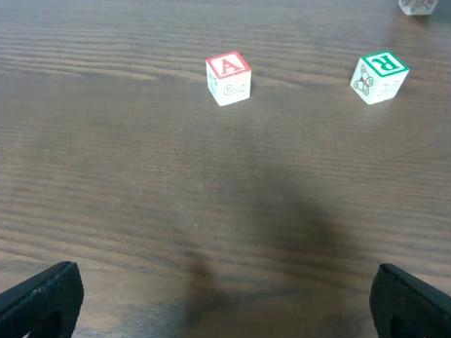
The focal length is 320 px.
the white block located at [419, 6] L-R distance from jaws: Right: 22.0 centimeters.
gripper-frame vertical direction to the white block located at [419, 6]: Up.
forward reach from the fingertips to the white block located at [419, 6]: 32.5 centimeters.
